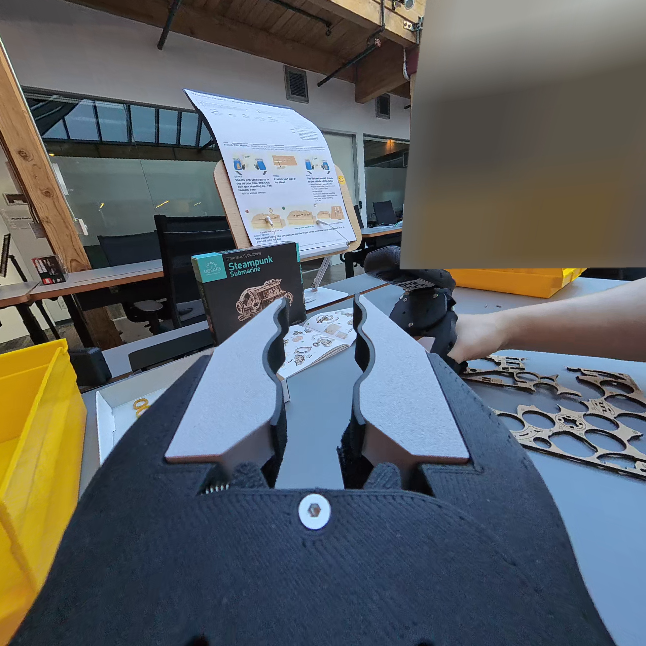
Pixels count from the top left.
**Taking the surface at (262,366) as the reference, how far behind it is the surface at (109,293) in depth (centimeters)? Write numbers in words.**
one hundred thirty-eight centimetres

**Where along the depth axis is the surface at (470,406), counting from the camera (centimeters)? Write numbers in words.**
seven centimetres

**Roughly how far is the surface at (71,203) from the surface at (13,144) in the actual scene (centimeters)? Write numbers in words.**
one hundred sixty-six centimetres

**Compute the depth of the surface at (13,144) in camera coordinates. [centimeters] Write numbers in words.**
one hundred eighty centimetres

